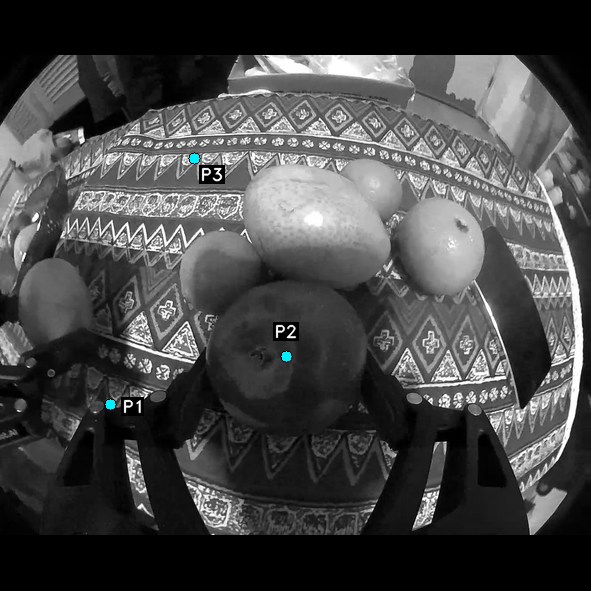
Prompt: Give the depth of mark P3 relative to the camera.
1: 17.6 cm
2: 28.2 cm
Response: 1: 17.6 cm

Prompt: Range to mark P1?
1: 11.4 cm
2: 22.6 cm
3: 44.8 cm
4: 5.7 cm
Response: 1: 11.4 cm

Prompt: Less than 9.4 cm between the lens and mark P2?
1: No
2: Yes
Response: 2: Yes

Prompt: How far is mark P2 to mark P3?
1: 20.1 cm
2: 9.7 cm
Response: 1: 20.1 cm

